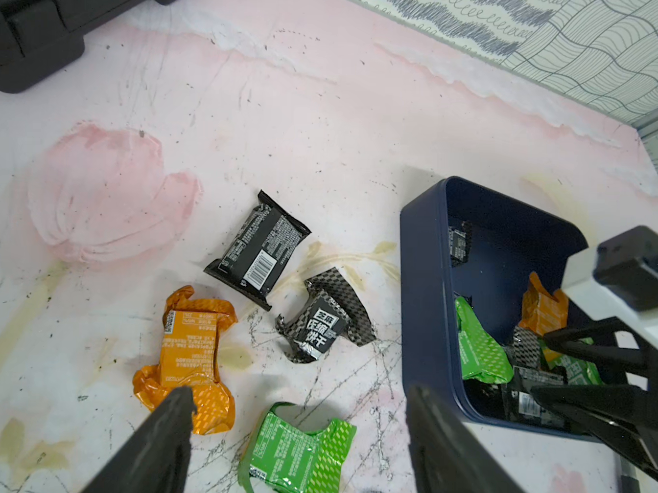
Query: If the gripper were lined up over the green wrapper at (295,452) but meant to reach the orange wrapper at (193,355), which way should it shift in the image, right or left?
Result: Left.
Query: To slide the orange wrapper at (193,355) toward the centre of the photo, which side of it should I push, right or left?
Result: Left.
